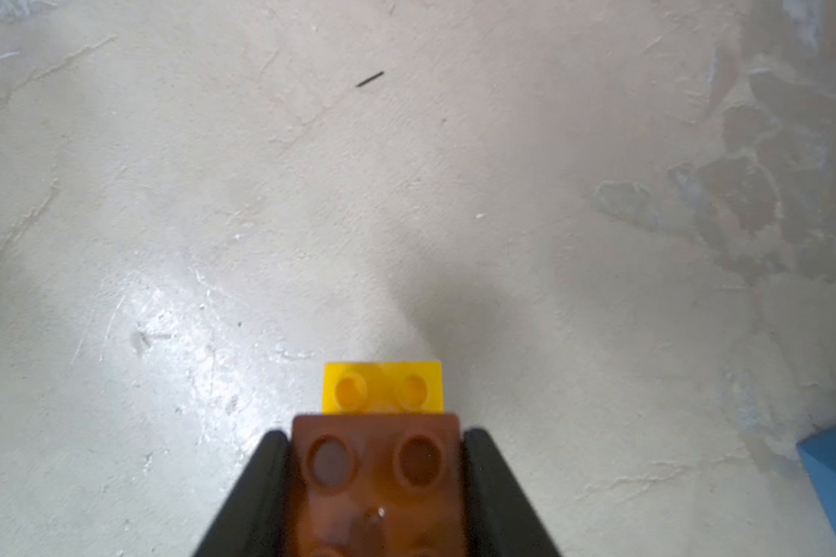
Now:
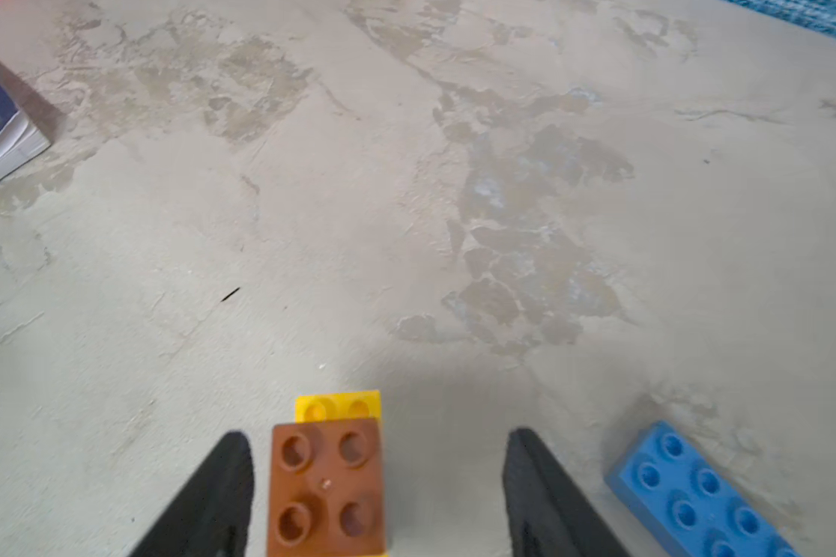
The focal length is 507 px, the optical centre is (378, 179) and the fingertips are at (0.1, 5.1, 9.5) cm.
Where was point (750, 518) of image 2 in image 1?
out of view
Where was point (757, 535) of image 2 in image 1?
out of view
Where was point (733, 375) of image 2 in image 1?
out of view
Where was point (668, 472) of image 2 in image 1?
out of view
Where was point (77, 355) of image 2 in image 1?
[163, 110]
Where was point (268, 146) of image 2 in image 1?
out of view
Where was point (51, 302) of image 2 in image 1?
[123, 22]
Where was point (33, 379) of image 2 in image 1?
[111, 127]
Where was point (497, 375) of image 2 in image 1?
[710, 293]
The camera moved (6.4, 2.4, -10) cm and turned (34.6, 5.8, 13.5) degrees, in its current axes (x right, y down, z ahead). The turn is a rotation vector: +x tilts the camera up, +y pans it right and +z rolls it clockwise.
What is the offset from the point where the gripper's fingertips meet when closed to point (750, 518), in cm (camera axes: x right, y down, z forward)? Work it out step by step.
Same point in image 1: out of view, so can't triangulate
Depth by eye ~ 19.8 cm
Right of the camera ~ 14.6 cm
Down from the camera ~ 12.4 cm
Offset = (right, down, depth) - fingertips = (14.6, 12.4, 19.8) - (0.1, 5.1, 9.5) = (14.5, 7.3, 10.3) cm
Between the fingers? no
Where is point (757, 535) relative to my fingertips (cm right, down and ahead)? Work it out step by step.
Same point in image 1: out of view, so can't triangulate
Depth by eye ~ 19.3 cm
Right of the camera ~ 14.5 cm
Down from the camera ~ 12.7 cm
Offset = (right, down, depth) - fingertips = (14.5, 12.7, 19.3) - (0.1, 5.1, 9.5) = (14.4, 7.6, 9.8) cm
Between the fingers? no
